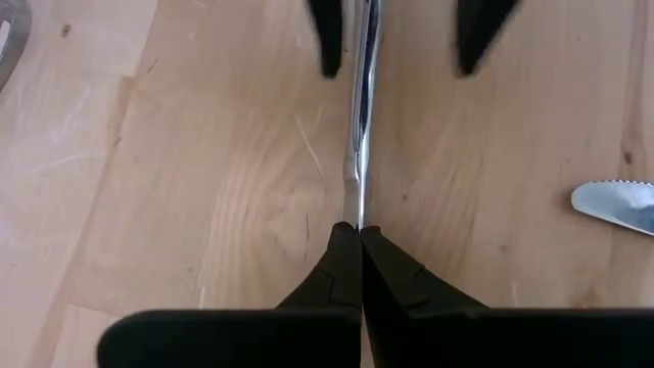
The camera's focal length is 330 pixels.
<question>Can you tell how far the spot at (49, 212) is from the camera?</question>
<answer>Somewhere near 4.6 inches.</answer>
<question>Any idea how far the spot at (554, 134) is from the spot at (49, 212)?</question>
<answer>They're about 6.9 inches apart.</answer>
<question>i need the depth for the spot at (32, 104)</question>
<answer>That's 4.8 inches.</answer>
